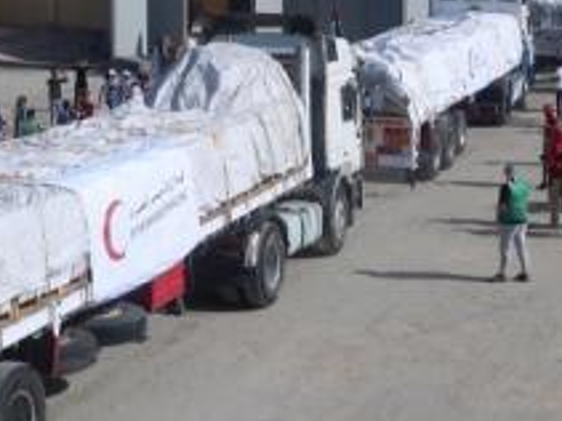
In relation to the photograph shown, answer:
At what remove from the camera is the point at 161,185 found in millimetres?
16361

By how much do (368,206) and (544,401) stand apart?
11.3 m

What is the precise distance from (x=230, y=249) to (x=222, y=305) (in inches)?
34.3

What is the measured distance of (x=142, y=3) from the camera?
1923 inches

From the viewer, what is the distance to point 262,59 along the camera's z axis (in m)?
20.6

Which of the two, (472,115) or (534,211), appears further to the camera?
(472,115)

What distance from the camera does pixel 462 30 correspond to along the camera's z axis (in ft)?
111

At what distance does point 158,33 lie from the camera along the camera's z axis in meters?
49.1

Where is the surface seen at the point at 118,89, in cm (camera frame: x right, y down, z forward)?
(-311, -232, 3382)

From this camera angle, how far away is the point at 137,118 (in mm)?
19248

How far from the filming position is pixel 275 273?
2014 cm

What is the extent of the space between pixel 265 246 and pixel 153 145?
294 centimetres

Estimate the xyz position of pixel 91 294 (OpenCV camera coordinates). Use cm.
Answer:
(-158, 70, 1477)

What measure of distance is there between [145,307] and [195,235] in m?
1.25

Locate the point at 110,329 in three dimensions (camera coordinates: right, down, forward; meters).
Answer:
(-1.50, 1.04, 15.61)

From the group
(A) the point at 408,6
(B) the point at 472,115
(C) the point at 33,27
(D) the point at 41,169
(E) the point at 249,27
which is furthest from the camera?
(C) the point at 33,27

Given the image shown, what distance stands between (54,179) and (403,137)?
13518 millimetres

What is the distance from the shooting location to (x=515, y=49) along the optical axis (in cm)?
3813

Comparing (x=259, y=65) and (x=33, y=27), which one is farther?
(x=33, y=27)

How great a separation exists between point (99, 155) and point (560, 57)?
31432 millimetres

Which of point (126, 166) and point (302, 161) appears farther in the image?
point (302, 161)

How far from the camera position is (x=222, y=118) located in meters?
19.0

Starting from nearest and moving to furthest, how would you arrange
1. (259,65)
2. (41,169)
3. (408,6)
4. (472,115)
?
(41,169) < (259,65) < (472,115) < (408,6)
